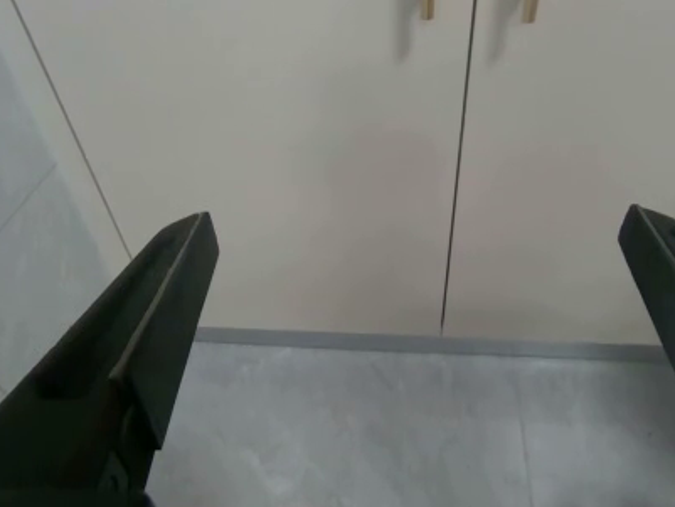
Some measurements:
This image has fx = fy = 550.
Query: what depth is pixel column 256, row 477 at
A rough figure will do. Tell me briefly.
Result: Pixel column 256, row 477 sits 74 centimetres from the camera.
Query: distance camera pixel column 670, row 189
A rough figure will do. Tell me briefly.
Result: Pixel column 670, row 189 sits 56 centimetres from the camera.
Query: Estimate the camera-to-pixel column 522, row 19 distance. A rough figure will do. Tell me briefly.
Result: Pixel column 522, row 19 is at a depth of 46 centimetres.
